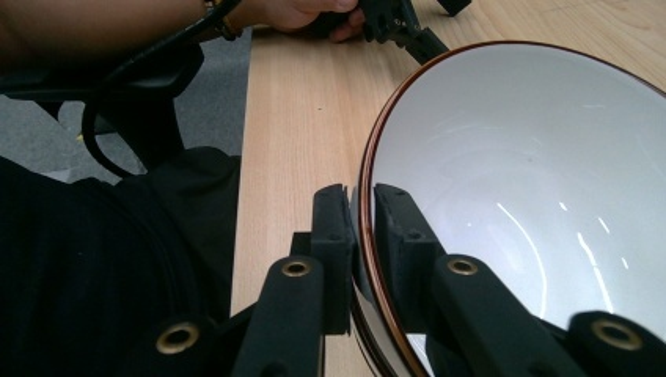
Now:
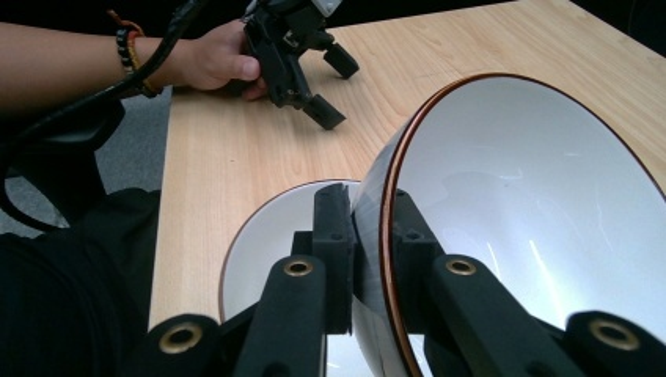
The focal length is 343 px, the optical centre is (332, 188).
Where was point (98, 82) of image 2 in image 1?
[178, 21]
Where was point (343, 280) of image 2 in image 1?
on the gripper
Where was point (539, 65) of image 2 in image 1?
out of view
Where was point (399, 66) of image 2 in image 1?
out of view
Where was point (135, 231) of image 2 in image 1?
[215, 184]
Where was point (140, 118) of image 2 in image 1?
[213, 80]
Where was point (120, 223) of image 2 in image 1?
[199, 175]
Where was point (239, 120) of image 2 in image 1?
[326, 64]
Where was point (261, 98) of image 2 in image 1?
[351, 39]
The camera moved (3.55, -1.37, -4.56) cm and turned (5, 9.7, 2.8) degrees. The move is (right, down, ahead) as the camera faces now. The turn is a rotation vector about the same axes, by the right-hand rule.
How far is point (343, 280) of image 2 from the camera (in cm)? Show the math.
Same point in image 1: it moves with the camera, so can't triangulate
Depth ≈ 7.4 cm
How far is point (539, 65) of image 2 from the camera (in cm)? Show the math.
Same point in image 1: out of view, so can't triangulate
Depth ≈ 42.2 cm
